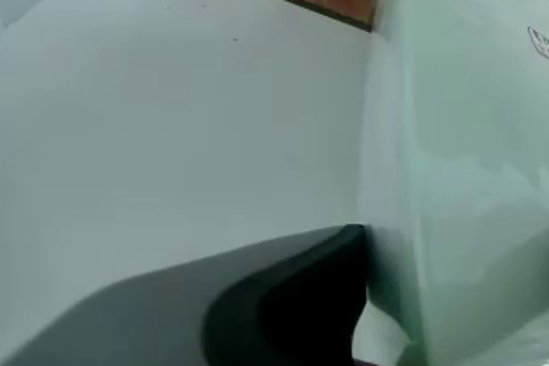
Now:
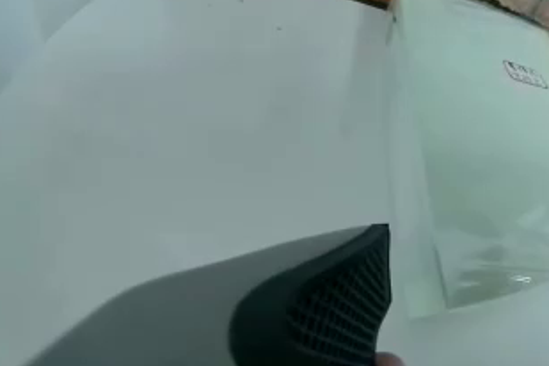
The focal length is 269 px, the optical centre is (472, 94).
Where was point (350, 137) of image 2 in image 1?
[297, 166]
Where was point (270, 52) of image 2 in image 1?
[224, 66]
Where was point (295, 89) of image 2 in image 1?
[244, 109]
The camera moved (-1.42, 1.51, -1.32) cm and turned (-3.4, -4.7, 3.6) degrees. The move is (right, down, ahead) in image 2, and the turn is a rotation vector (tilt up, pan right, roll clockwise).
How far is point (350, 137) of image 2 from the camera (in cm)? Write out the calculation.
Match in image 1: (297, 166)
Lens distortion: too large to triangulate
Estimated depth ≈ 19.3 cm
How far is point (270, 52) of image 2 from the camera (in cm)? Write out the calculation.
Match in image 1: (224, 66)
Lens distortion: too large to triangulate
Estimated depth ≈ 20.3 cm
